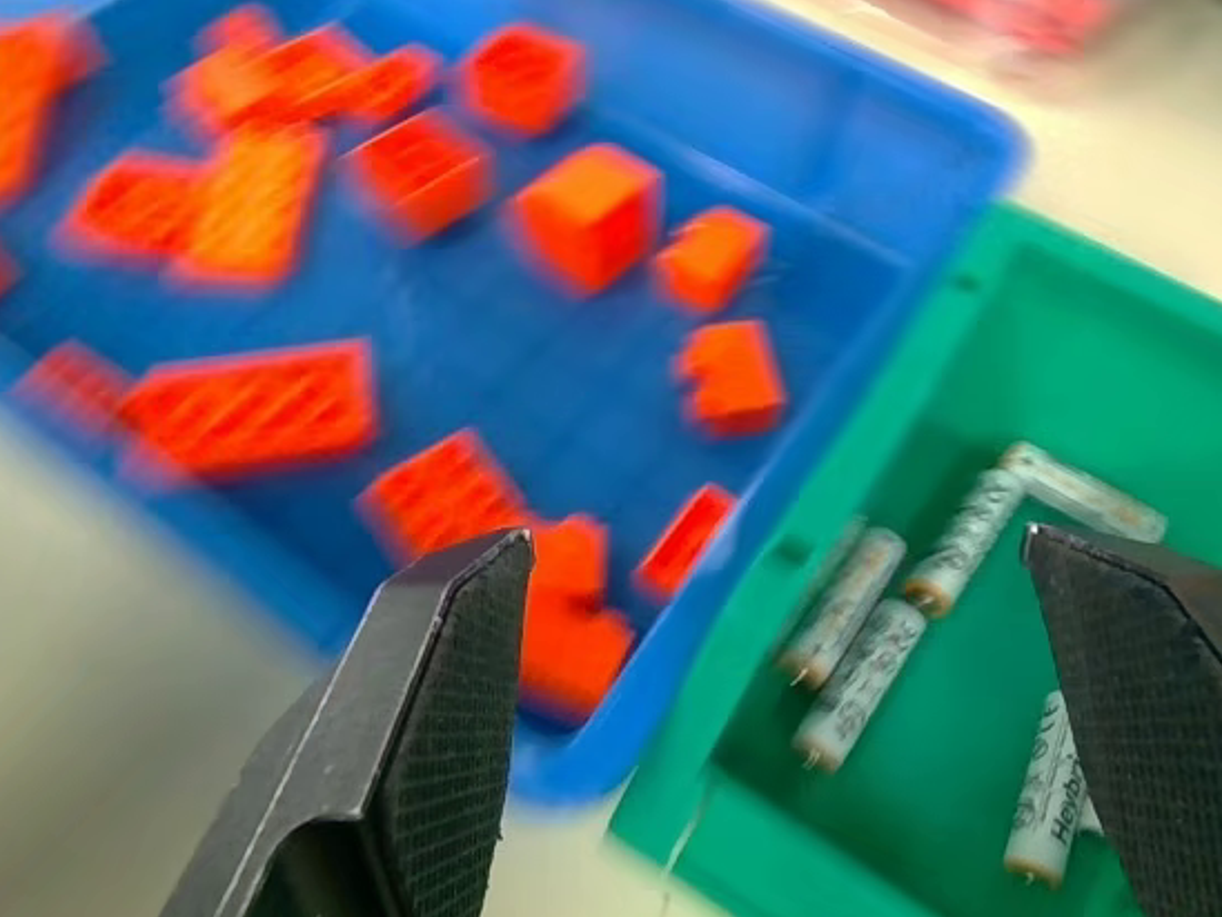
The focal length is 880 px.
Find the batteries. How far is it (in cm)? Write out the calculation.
Pixel: (880, 630)
Endpoints: (809, 763), (908, 604)
Size in pixels = sqrt((908 - 809)^2 + (763 - 604)^2) = 187 px
Real size: about 5.0 cm
Depth = focal length * real size / size in pixels = 880 * 5.0 / 187 = 23.5 cm
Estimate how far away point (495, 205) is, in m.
0.306
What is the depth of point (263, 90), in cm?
31.3
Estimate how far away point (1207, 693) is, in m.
0.068
